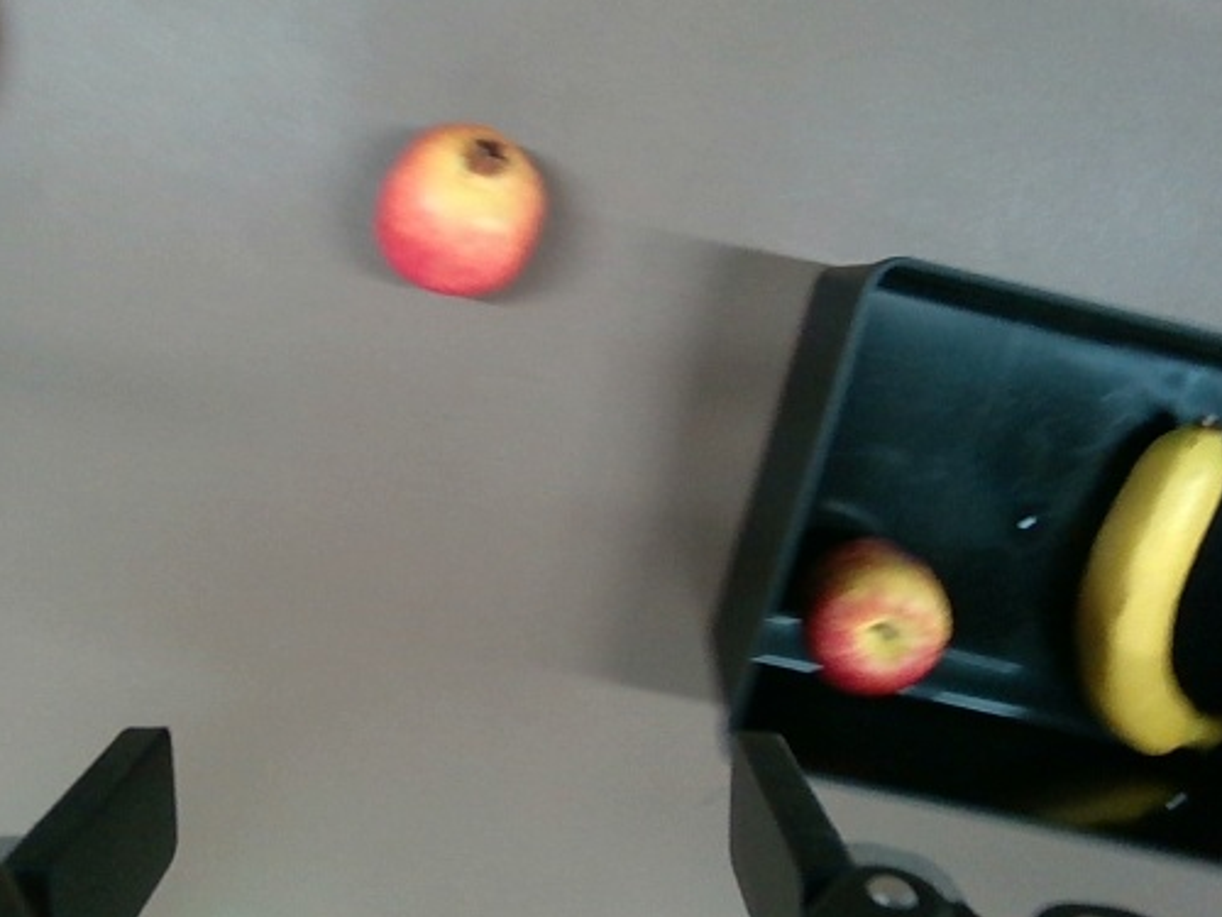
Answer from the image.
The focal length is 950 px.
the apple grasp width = 0.07 m.
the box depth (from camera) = 0.43 m.
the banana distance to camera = 0.48 m.
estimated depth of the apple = 0.46 m.
